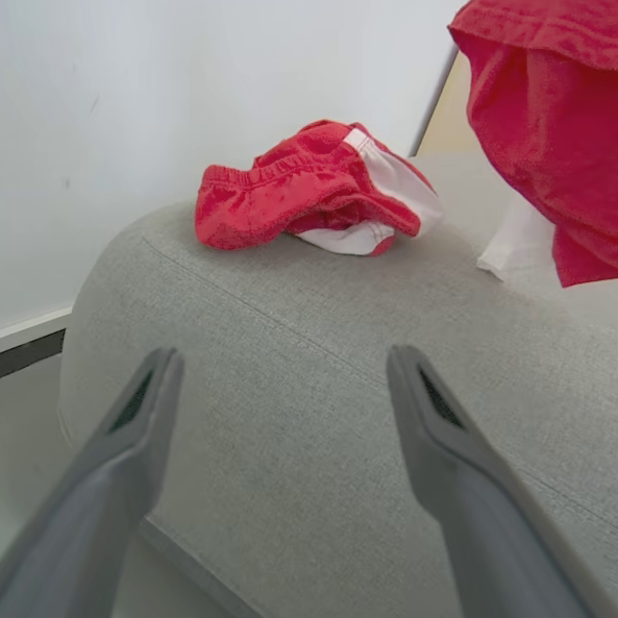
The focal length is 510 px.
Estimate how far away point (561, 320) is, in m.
0.381
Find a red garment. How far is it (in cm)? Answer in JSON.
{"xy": [329, 188], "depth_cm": 35.4}
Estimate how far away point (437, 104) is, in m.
1.450
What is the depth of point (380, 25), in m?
1.001
